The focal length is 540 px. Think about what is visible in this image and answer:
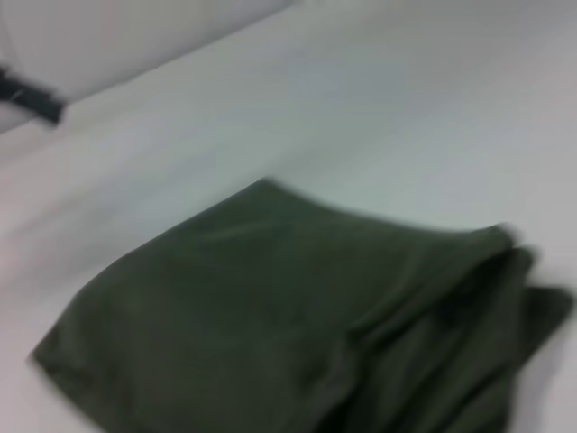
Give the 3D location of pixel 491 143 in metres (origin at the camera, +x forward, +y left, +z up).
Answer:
(0.531, -0.191, 0.071)

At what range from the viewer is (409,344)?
1.045ft

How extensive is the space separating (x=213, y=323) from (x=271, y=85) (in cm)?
55.5

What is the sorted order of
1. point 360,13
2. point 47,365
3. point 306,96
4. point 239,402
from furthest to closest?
1. point 360,13
2. point 306,96
3. point 47,365
4. point 239,402

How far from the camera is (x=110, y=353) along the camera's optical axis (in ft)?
1.19

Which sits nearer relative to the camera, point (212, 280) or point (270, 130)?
point (212, 280)

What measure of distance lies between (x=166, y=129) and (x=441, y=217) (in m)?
0.46

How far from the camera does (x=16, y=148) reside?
0.83 meters

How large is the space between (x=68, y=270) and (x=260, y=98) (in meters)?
0.41

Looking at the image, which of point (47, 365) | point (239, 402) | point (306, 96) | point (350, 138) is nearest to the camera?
point (239, 402)

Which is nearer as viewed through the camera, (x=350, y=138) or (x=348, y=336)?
(x=348, y=336)

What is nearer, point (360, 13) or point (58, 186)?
point (58, 186)

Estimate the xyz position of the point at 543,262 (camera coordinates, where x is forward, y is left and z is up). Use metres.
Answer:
(0.372, -0.168, -0.030)

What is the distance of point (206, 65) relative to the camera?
102.9 centimetres

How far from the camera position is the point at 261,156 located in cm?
62.3

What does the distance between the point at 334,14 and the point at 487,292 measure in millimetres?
946

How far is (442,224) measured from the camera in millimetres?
432

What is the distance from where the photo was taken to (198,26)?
3.602ft

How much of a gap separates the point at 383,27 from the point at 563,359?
0.81 metres

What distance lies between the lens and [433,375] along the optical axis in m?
0.30

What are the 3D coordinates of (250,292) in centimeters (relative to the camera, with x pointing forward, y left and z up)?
(38.7, 3.1, -5.3)

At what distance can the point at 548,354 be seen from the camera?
1.009ft

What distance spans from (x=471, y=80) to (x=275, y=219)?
1.191 feet
